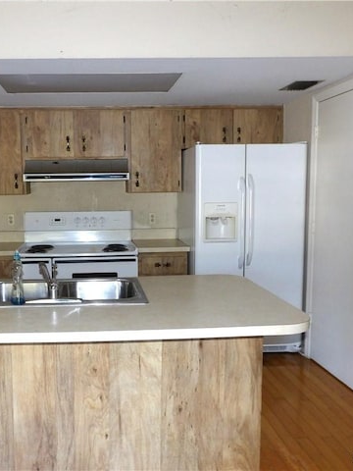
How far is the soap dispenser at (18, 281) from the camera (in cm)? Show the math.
Edge pixels: (18, 250), (17, 305)
Real size: about 25.2 cm
Apparent size = sqrt((18 - 17)^2 + (305 - 250)^2) = 55 px
Focal length: about 440 px
Depth = focal length * real size / apparent size = 440 * 25.2 / 55 = 201.6 cm
